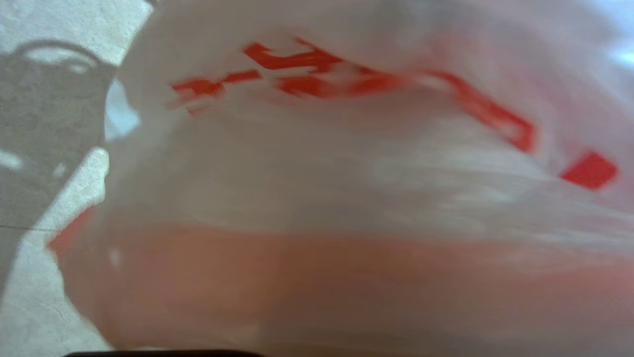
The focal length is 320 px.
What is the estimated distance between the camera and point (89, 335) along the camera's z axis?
1.362 feet

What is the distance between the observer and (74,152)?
32.4 centimetres

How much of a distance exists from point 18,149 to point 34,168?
0.022 metres

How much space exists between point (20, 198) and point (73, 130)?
3.83 inches

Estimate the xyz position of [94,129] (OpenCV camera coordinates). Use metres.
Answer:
(-0.220, -0.053, 0.319)

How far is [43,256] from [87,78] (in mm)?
212

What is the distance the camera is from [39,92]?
0.298 meters

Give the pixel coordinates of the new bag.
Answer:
(317, 173)

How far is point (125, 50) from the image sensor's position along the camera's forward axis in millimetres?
296

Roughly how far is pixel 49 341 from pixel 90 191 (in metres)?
0.225

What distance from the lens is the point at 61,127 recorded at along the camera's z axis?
12.31 inches

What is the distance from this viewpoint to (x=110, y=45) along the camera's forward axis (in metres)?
0.293

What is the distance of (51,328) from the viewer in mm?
401

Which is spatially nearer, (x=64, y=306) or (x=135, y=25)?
(x=135, y=25)

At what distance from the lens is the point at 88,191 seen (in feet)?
1.122

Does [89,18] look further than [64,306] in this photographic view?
No

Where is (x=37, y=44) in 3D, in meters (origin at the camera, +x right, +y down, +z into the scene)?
(-0.246, -0.122, 0.284)
